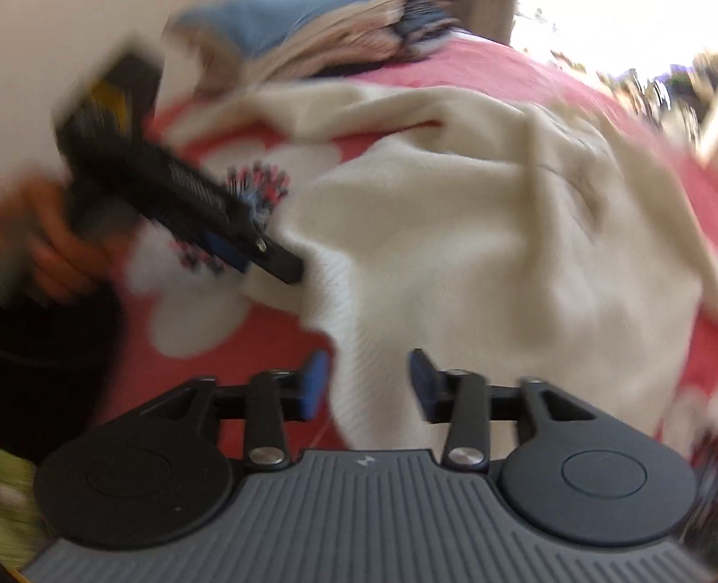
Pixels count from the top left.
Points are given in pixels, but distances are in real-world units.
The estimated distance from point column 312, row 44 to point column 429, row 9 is 13.4 inches.
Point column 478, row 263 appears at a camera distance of 9.2 inches.
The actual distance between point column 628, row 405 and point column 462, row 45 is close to 33.3 inches.
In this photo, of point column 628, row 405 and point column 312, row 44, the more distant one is point column 312, row 44.
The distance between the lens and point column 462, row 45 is 25.8 inches.
